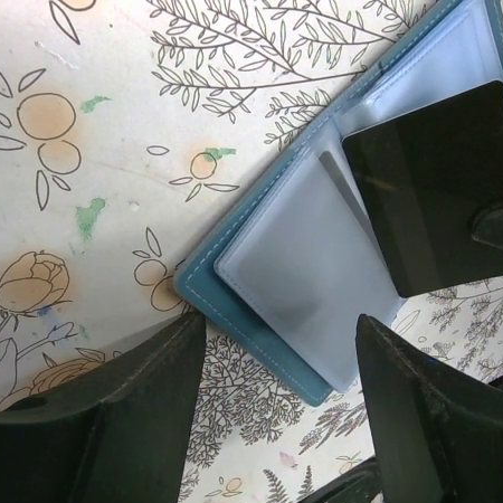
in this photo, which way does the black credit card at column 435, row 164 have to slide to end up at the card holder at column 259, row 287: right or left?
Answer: left
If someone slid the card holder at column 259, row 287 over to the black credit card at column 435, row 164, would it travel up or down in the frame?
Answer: up
